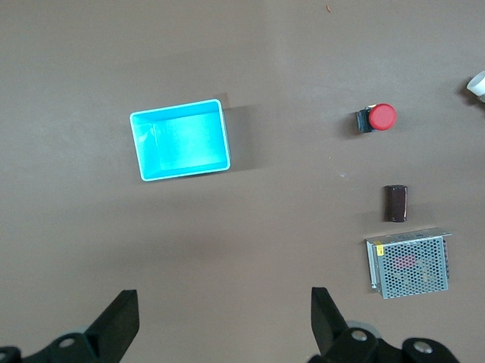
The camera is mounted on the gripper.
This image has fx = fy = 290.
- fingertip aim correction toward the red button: 211 millimetres to the right and 140 millimetres up
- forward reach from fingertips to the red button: 274 millimetres
